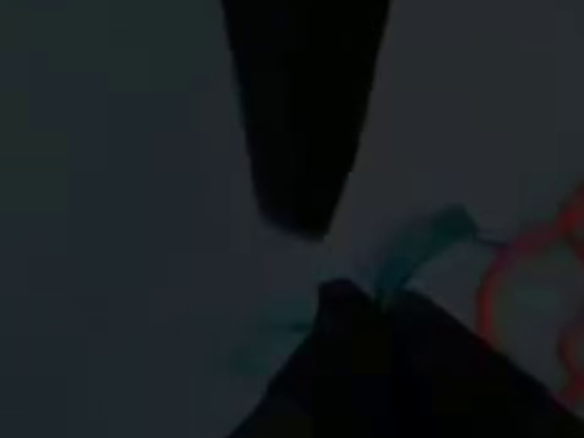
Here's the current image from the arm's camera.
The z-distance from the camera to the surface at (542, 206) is 0.351 m.
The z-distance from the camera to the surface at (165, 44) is 0.329 m.
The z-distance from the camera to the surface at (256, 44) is 0.108 m.
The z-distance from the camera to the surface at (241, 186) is 0.323 m.
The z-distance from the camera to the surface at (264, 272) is 0.316 m.
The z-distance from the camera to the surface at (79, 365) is 0.293 m.
